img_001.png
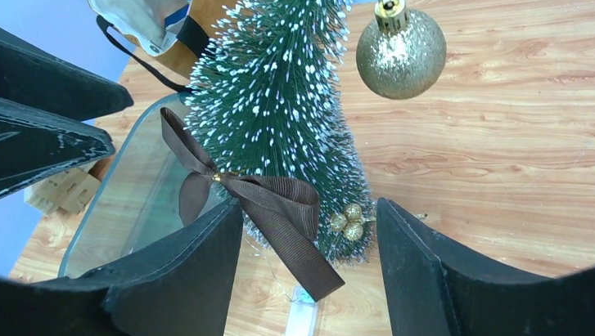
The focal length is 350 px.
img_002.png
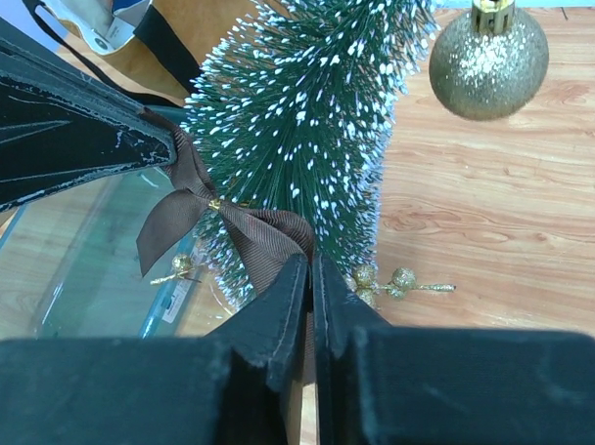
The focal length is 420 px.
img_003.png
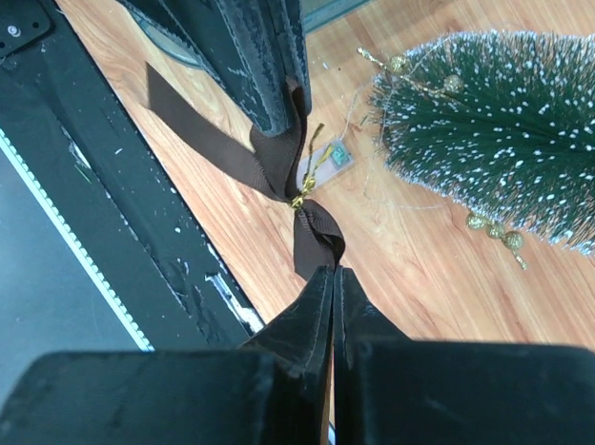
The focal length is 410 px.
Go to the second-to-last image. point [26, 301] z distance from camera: 56.4 centimetres
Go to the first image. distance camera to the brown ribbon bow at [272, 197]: 15.2 centimetres
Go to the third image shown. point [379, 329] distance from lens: 8.3 centimetres
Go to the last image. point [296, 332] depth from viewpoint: 8.3 centimetres
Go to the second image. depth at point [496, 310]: 40.3 centimetres
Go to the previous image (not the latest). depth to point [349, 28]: 13.2 centimetres
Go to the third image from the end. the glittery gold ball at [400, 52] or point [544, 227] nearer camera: The glittery gold ball at [400, 52]
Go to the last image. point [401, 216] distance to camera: 46.5 centimetres
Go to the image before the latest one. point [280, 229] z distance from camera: 14.9 centimetres
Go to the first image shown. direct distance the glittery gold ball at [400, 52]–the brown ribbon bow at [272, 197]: 7.9 centimetres
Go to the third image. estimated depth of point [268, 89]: 9.3 centimetres
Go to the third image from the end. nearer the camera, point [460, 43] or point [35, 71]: Point [35, 71]
